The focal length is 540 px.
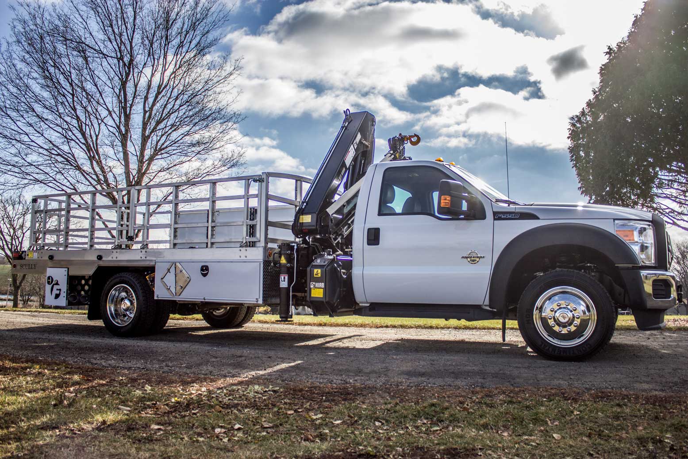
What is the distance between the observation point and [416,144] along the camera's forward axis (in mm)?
8375

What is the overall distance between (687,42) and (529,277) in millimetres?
11117

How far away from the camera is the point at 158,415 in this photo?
12.4 feet

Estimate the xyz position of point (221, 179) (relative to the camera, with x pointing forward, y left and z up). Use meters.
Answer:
(7.81, 1.76, 0.72)

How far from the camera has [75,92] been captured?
1673cm

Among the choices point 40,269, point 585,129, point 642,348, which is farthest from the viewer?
point 585,129

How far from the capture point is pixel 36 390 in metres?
4.55

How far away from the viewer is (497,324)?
1030 cm

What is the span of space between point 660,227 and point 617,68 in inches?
430

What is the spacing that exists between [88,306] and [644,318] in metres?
7.95

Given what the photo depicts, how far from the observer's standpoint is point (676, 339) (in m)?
7.75

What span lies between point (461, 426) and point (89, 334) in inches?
289

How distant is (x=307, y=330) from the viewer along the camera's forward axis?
9.53m

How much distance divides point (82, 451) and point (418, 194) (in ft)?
15.2

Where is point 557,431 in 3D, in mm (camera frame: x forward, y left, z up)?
(3400, -1337, -1263)

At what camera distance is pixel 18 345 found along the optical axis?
24.2ft

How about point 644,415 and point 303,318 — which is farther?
point 303,318

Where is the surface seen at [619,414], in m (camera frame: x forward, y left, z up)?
(3.68, -1.86, -1.25)

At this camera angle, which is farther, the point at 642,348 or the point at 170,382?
the point at 642,348

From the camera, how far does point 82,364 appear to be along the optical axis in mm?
5949

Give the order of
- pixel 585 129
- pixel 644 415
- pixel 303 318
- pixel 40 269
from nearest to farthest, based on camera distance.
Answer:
pixel 644 415
pixel 40 269
pixel 303 318
pixel 585 129

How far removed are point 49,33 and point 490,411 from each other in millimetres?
17431

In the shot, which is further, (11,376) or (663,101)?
(663,101)
